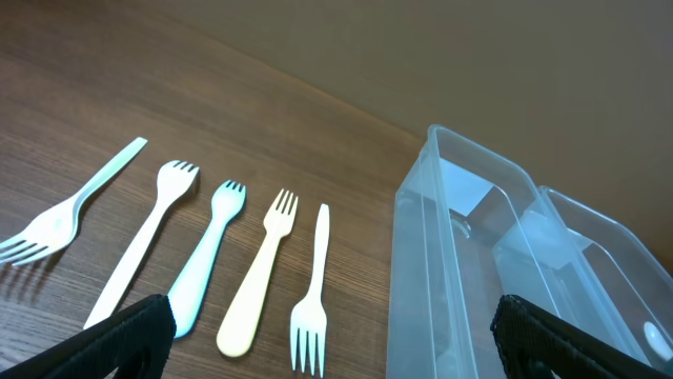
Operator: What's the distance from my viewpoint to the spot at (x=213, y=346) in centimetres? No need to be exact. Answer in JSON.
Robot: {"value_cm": 21}
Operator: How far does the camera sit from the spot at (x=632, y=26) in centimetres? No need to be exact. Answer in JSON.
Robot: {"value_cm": 46}
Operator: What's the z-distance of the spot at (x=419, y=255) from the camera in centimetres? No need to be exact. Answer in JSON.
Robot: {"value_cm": 28}
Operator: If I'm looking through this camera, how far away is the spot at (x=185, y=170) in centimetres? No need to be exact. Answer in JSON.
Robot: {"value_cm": 30}
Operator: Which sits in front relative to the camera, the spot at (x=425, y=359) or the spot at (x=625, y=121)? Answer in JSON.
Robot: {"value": "spot at (x=425, y=359)"}
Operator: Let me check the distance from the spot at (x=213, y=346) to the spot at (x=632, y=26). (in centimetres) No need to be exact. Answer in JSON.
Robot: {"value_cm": 63}
